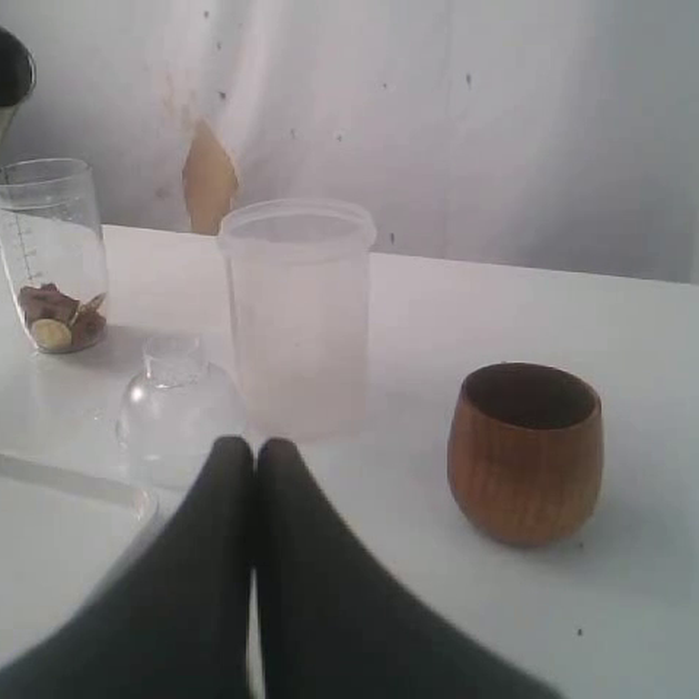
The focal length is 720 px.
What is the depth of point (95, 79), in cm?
103.3
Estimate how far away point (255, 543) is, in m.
0.098
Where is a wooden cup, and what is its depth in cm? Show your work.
Pixel: (526, 453)
Edges: (525, 364), (525, 546)
Apparent size = 546 − 364 = 182 px
True size ≈ 9.5 cm
Depth = focal length × true size ÷ apparent size = 720 × 9.5 ÷ 182 = 37.6 cm
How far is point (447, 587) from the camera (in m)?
0.360
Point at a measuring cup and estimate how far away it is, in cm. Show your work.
Pixel: (50, 254)
Edges: (33, 161), (72, 352)
Apparent size = √((72 − 33)² + (352 − 161)²) = 195 px
True size ≈ 16.0 cm
Depth = focal length × true size ÷ apparent size = 720 × 16.0 ÷ 195 = 59.1 cm
